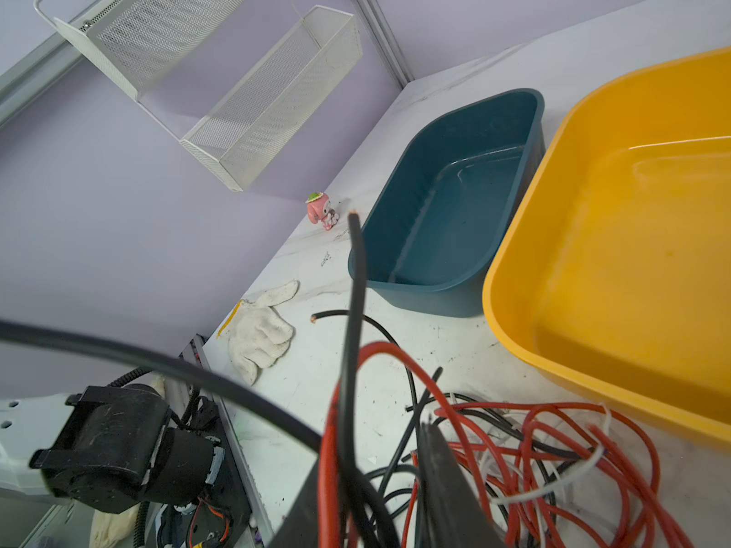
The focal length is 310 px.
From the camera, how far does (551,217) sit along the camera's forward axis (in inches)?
9.53

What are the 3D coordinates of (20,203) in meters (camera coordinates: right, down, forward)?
(-0.481, -0.093, 0.454)

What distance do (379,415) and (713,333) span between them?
0.235 m

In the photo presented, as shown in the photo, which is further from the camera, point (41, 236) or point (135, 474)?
point (41, 236)

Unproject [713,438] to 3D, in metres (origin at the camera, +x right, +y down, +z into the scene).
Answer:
(0.133, 0.059, 0.112)

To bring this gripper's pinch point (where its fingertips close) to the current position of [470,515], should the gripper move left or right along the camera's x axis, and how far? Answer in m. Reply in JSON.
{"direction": "right", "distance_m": 0.017}

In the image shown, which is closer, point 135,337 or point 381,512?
point 381,512

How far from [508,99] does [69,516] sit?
837mm

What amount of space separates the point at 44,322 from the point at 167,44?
434 millimetres

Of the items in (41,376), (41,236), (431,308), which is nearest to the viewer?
(431,308)

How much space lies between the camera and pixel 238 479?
1.091 feet

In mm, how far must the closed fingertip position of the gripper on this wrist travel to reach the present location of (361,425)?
205

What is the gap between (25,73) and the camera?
1.363 feet

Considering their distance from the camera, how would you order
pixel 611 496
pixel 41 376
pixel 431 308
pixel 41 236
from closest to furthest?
pixel 611 496
pixel 431 308
pixel 41 236
pixel 41 376

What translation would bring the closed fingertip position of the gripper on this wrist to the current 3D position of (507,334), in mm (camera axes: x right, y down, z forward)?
(84, -13, 90)

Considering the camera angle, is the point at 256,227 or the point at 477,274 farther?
the point at 256,227

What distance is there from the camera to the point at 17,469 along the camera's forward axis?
256mm

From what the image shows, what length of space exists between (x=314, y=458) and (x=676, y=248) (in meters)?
0.332

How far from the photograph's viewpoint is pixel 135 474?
0.276 metres

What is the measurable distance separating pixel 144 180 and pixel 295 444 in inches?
18.53

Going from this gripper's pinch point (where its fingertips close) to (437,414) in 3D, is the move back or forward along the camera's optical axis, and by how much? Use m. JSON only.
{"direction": "forward", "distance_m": 0.141}

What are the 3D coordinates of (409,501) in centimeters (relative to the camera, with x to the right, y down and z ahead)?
(3.2, 15.3, 22.4)

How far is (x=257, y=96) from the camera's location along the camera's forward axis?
565 mm

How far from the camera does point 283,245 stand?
62.3 centimetres

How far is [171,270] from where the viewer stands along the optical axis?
1.900 feet

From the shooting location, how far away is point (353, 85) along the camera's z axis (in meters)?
0.686

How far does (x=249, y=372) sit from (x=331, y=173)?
1.463 feet
